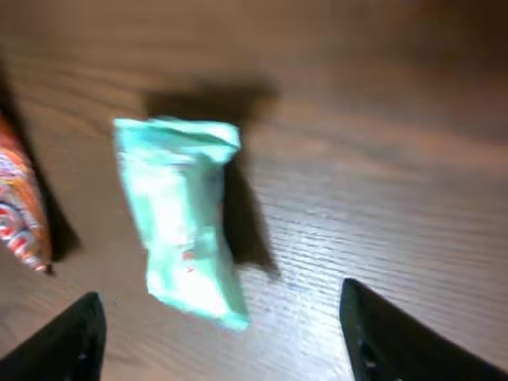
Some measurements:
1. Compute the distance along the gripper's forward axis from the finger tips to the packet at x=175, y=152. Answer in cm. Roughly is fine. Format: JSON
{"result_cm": 9}
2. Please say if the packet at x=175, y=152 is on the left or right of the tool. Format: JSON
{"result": "left"}
